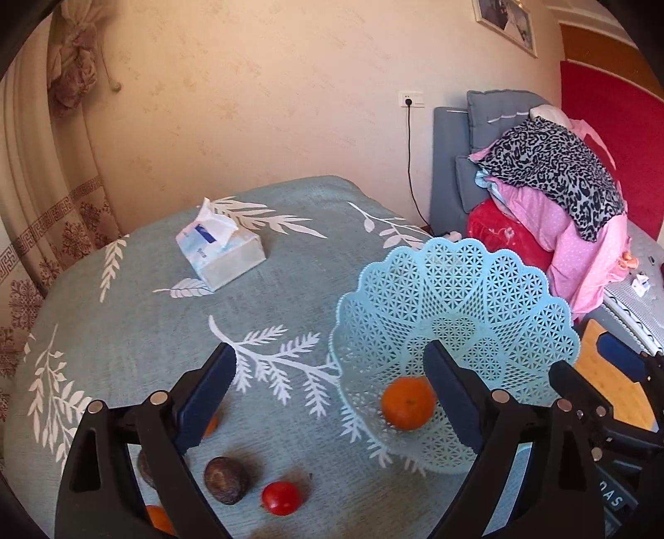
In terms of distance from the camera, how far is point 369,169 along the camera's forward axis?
4.088ft

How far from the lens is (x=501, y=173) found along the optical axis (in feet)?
3.39

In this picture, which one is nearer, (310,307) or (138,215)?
(310,307)

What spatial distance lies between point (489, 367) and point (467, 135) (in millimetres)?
1502

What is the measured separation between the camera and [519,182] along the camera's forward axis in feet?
3.09

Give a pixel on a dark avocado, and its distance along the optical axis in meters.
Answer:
(226, 480), 0.128 meters

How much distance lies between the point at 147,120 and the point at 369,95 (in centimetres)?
100.5

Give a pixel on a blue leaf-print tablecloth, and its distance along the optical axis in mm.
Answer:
(137, 332), 258 mm

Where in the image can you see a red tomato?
[280,498]

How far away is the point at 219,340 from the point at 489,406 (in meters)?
0.26

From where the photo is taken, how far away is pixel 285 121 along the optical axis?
94.9cm

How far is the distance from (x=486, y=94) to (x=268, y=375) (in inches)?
64.38

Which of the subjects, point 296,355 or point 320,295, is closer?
point 296,355

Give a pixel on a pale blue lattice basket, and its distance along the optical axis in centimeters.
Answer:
(452,290), 24.8 centimeters

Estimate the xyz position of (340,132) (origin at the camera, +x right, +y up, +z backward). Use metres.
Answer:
(0.056, 0.666, -1.076)

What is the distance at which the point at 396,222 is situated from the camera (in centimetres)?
39.7

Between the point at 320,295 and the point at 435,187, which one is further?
the point at 435,187

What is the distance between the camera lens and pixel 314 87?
0.90 metres

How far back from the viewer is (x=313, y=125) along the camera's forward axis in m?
1.01

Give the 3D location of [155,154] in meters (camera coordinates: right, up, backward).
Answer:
(-0.711, 0.490, -0.780)

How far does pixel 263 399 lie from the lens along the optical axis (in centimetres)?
20.2
